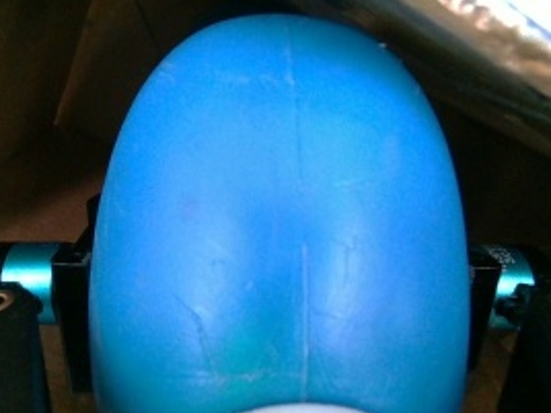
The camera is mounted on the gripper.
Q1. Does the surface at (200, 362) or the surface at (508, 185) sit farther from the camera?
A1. The surface at (508, 185)

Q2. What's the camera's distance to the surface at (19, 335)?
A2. 62 millimetres

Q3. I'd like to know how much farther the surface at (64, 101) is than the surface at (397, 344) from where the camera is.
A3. 126 millimetres

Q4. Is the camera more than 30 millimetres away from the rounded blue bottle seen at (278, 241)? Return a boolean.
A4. True

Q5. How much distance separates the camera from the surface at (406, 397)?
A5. 65 millimetres

